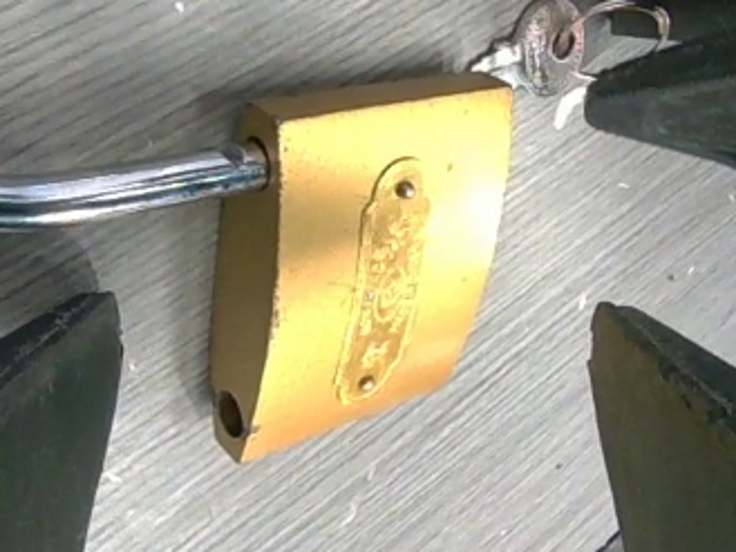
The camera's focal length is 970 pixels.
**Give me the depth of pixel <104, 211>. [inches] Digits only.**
5.4

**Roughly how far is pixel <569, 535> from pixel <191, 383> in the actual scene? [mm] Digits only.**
183

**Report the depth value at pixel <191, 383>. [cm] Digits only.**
17.5

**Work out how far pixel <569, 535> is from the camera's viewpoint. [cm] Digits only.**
31.7

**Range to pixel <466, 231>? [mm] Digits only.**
174

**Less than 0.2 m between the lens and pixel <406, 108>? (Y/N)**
Y

